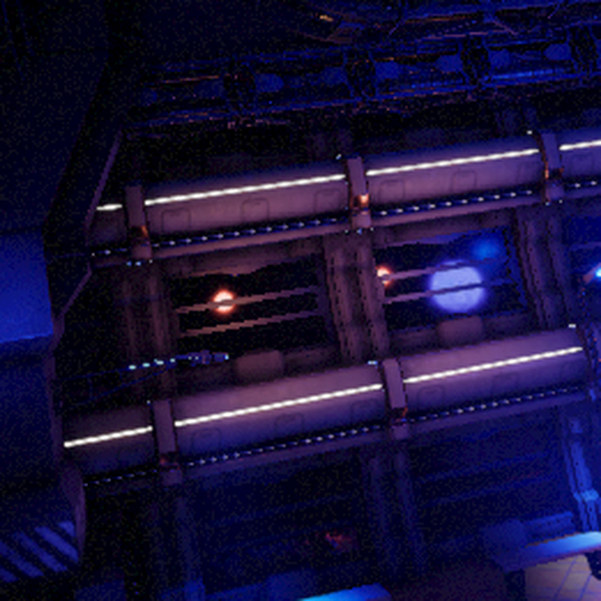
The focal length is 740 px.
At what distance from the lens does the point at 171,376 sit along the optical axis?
16.6 m

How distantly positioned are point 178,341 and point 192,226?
2.75m

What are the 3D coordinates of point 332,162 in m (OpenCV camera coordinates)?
(0.70, -3.29, 16.89)

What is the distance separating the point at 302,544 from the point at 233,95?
10.2 m

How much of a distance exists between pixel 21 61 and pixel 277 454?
383 inches

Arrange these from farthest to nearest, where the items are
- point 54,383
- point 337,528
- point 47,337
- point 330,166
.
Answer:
point 337,528 > point 330,166 > point 54,383 > point 47,337

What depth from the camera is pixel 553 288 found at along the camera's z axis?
1905 centimetres

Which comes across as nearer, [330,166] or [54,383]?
[54,383]

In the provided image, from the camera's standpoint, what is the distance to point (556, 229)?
18798 millimetres

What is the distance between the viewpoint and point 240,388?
647 inches

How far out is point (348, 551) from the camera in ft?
59.3

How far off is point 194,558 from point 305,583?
2.49 meters

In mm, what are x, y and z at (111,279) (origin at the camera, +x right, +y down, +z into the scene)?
(-4256, -549, 16247)

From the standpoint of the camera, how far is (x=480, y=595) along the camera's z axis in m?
16.5

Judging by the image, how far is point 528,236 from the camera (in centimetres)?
1865

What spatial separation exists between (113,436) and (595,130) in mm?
13473

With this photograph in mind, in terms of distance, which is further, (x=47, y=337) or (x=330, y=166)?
(x=330, y=166)

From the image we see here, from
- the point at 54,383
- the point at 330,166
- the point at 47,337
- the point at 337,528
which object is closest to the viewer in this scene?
the point at 47,337

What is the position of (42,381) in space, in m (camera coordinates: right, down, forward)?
(-4.33, 1.26, 12.31)

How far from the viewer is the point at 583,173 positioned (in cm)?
1854

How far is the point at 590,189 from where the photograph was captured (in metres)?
18.7

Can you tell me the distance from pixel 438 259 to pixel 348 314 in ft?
9.39
